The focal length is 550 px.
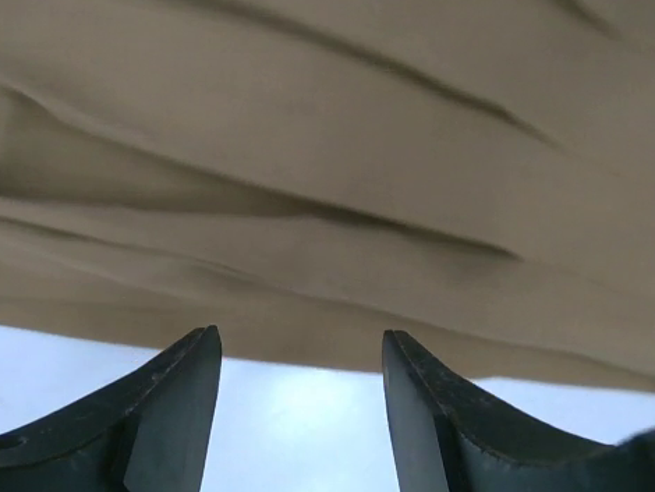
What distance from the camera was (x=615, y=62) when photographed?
0.23 m

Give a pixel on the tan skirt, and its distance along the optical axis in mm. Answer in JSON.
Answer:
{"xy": [317, 147], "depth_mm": 230}

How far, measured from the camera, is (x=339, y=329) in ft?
0.81

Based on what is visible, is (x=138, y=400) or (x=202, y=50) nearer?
(x=138, y=400)

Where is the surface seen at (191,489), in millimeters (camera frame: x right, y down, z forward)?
(-36, 64, 139)

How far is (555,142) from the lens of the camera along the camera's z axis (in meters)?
0.23

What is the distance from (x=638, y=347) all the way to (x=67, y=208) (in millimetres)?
265

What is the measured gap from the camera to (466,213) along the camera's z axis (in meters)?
0.24

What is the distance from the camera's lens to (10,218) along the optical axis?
0.23 metres

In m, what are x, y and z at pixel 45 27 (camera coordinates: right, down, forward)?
(-0.112, -0.087, 0.219)

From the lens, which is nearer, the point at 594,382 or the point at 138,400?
the point at 138,400

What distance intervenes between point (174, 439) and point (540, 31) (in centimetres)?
20.3

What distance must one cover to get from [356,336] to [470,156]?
3.65 inches

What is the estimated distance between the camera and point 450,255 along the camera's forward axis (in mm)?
240

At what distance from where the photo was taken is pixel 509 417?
3.37 inches

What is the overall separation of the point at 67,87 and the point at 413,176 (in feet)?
0.48

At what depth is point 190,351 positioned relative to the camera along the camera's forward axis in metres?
0.13
